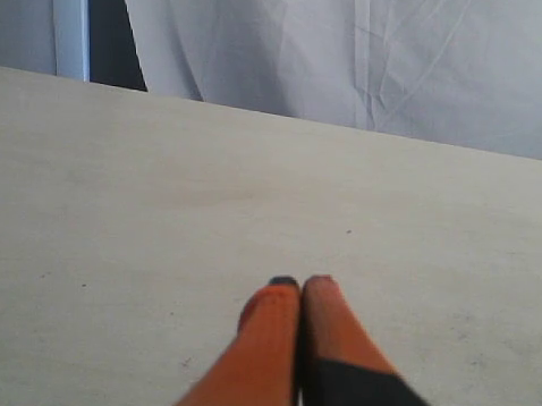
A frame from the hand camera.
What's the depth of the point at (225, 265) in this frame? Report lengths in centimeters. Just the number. 44.5
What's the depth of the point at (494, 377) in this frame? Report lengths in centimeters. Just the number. 38.7
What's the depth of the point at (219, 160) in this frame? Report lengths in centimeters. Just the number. 58.7
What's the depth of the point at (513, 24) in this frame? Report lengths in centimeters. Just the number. 74.7
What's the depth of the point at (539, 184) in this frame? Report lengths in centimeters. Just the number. 65.6
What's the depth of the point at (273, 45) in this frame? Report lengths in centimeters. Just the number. 79.9
